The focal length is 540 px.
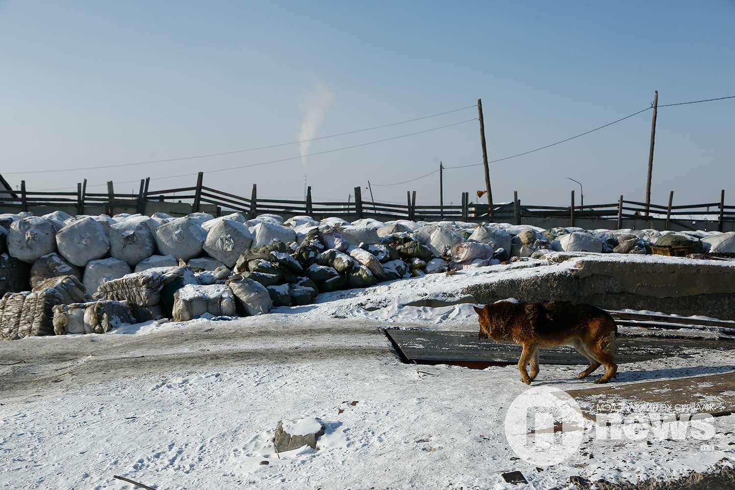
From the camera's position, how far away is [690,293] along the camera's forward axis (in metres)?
7.06

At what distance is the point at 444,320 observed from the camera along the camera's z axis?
7203mm

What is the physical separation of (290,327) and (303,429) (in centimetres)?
363

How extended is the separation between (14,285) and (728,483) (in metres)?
10.9

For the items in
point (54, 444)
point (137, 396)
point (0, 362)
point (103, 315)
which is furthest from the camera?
point (103, 315)

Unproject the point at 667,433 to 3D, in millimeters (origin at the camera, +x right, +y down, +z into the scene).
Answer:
(1575, 991, 2848)

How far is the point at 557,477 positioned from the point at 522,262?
6.24 m

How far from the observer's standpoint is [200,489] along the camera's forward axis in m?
2.76

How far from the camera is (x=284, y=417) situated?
11.7 feet

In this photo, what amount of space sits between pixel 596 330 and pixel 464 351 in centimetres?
169

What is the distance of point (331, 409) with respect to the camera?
3.65 meters

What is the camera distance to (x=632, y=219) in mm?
20219

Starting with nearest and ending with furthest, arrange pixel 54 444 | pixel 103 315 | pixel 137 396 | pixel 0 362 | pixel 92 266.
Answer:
pixel 54 444 < pixel 137 396 < pixel 0 362 < pixel 103 315 < pixel 92 266

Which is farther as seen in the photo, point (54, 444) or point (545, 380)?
point (545, 380)

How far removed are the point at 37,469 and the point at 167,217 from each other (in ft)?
31.0

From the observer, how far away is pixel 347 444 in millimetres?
3104

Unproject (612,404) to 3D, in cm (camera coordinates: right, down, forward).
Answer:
(146, 95, 322)

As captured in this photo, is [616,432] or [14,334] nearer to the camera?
[616,432]

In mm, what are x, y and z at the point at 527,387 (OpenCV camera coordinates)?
(1158, 1030, 3914)

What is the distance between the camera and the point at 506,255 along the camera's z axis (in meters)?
11.3

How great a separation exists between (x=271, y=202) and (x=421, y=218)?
18.3 ft

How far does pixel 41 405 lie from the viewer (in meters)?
4.03

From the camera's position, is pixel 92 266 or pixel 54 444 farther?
pixel 92 266
